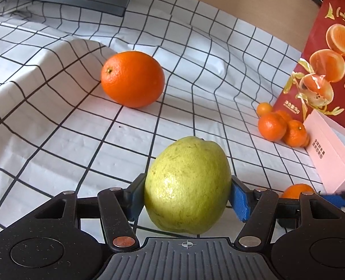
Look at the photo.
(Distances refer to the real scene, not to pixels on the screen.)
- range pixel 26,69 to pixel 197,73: 29.6 centimeters.
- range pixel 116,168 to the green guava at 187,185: 8.9 centimeters.
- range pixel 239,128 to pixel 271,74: 24.3 centimeters.
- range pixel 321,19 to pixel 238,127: 32.4 centimeters.
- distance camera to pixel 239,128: 32.2 centimeters.
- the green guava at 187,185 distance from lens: 10.8 centimeters.
